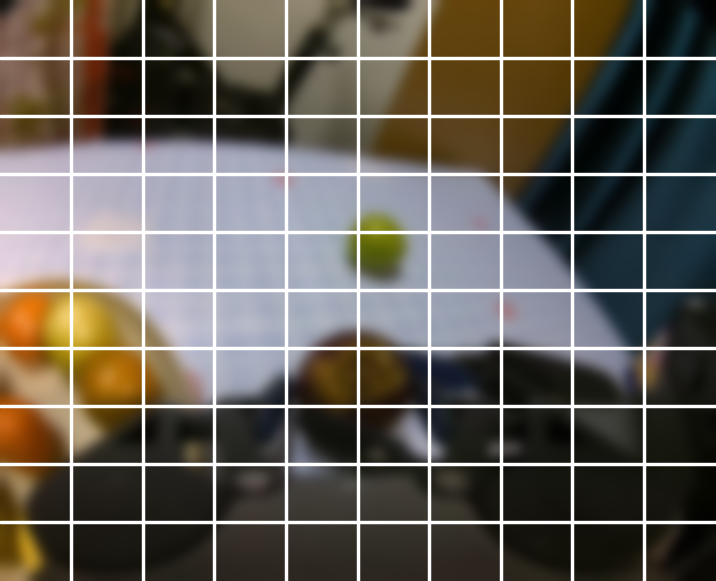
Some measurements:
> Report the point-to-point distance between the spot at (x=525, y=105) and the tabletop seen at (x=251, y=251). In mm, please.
561 millimeters.
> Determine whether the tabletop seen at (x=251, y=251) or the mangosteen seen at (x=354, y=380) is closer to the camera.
The mangosteen.
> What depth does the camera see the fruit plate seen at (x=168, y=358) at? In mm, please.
154 millimeters.
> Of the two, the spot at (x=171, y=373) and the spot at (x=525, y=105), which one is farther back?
The spot at (x=525, y=105).
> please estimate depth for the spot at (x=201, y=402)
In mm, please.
168 millimeters.
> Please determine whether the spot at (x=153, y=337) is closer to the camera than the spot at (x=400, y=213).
Yes.
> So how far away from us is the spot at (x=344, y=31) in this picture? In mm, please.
861 millimeters.
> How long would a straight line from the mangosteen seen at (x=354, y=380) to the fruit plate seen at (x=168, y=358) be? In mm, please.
98 millimeters.
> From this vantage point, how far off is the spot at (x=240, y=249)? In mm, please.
253 millimeters.
